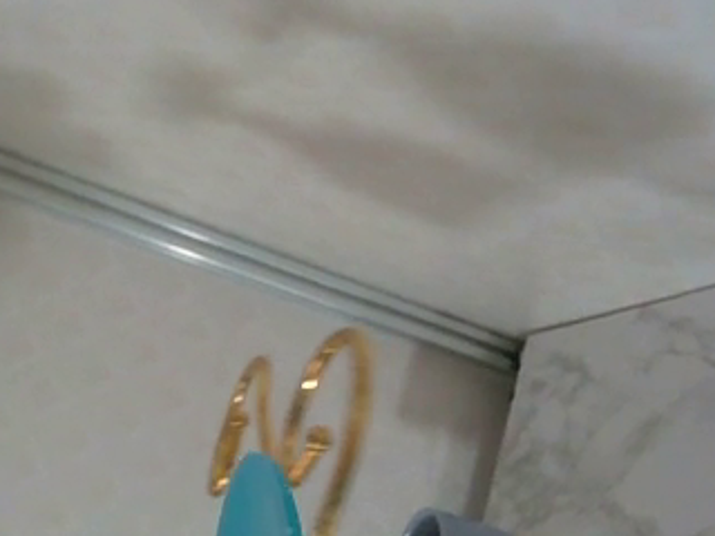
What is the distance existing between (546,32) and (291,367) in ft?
1.713

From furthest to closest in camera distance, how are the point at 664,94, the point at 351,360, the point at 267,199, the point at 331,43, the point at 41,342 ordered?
the point at 351,360
the point at 41,342
the point at 267,199
the point at 331,43
the point at 664,94

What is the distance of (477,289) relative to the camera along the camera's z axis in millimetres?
788

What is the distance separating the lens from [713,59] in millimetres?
393

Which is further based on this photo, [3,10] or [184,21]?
[3,10]

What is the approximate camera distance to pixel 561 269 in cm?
68.1

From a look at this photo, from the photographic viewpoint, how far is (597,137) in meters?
0.480

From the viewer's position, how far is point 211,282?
33.51 inches

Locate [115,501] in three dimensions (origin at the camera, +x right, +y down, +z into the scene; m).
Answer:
(-0.220, 0.212, 0.773)

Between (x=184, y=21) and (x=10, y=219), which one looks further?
(x=10, y=219)

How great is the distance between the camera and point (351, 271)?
84.0 centimetres

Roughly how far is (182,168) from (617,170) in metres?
0.337

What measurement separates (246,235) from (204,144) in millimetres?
202

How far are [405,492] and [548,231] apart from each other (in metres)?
0.370

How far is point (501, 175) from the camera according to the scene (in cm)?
55.3

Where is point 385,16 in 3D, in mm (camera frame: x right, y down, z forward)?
(12, -117, 422)

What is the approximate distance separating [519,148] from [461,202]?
10.0cm

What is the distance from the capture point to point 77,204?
2.617 feet

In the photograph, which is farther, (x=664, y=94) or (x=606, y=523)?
(x=606, y=523)

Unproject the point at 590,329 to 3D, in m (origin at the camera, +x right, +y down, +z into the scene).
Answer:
(0.199, 0.054, 0.764)

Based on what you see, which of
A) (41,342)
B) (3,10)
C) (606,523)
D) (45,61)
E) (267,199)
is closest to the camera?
(3,10)

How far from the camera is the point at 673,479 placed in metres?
0.595

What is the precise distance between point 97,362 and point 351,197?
30.9 centimetres
